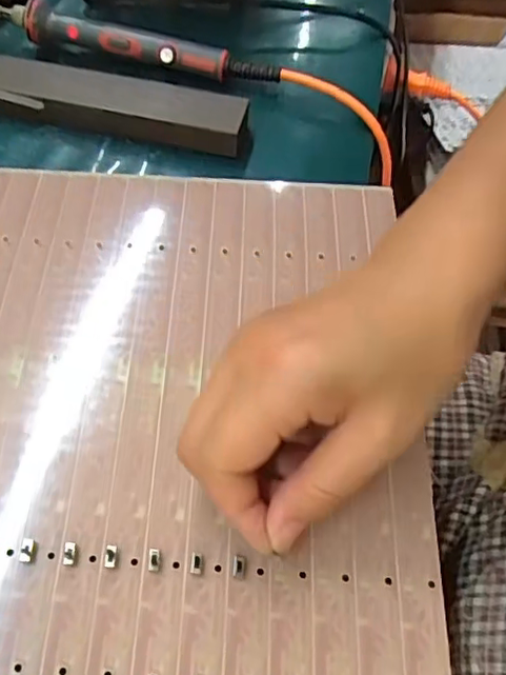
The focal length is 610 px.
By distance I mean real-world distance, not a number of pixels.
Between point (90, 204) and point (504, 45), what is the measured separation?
0.686m

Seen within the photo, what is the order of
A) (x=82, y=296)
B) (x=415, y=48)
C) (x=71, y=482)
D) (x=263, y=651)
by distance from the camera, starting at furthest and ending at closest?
(x=415, y=48)
(x=82, y=296)
(x=71, y=482)
(x=263, y=651)

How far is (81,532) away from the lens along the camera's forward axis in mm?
245

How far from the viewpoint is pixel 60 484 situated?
255 mm

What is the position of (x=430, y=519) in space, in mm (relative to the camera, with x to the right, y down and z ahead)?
(74, 77, 260)

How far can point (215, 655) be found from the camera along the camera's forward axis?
226mm

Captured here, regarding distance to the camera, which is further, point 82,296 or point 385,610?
point 82,296

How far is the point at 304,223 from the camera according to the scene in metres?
0.354

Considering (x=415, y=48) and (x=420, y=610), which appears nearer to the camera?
(x=420, y=610)

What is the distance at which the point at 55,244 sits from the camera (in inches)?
13.05

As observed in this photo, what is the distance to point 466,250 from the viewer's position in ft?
0.765

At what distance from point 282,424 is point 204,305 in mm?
122

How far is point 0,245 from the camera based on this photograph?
0.327 m

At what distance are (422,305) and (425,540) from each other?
4.03 inches

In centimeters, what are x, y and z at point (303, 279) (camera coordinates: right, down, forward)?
(2.6, -3.0, 33.2)

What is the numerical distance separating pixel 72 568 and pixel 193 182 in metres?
0.229

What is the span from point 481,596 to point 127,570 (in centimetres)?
16.7

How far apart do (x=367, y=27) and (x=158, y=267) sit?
0.255 m

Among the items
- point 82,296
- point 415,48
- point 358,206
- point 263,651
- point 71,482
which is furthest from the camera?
point 415,48

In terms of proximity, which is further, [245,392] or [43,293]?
[43,293]

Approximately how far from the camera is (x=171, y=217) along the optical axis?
1.143ft

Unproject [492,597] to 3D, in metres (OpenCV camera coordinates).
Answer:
(0.109, 0.120, 0.284)

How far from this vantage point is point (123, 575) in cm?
23.7
